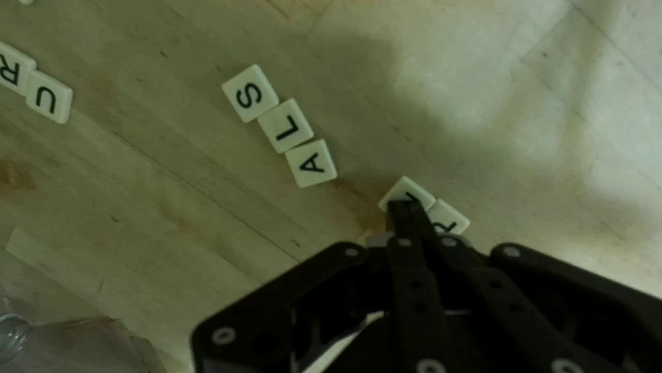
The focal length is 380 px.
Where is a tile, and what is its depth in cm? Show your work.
Position in the image: (249, 91)
Opposite edges: (238, 74), (263, 113)
Apparent span = √((263 − 238)² + (113 − 74)²) = 46 px
Real span ≈ 1.9 cm
Depth = focal length × real span / apparent span = 380 × 1.9 / 46 = 15.7 cm
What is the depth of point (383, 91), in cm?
15.5
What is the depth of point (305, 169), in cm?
17.1
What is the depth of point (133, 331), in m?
0.242
